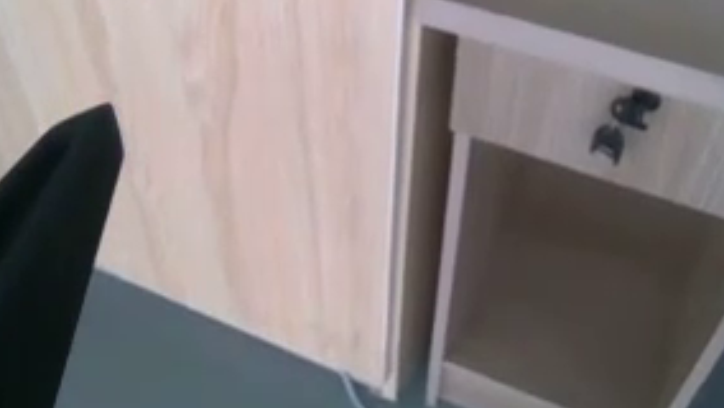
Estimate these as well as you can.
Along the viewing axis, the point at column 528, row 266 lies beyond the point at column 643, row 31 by 53.7 cm.
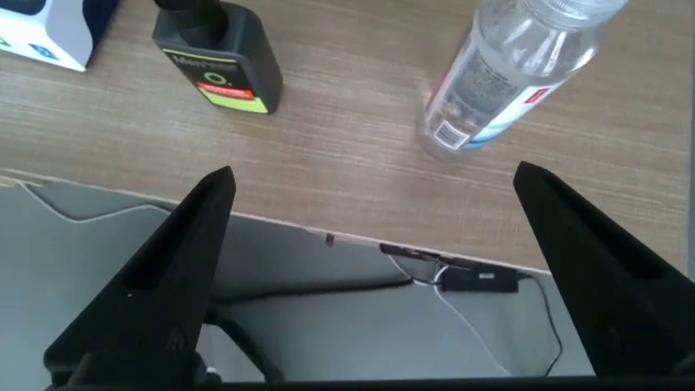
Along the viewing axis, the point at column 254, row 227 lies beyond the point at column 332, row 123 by 71.2 cm.
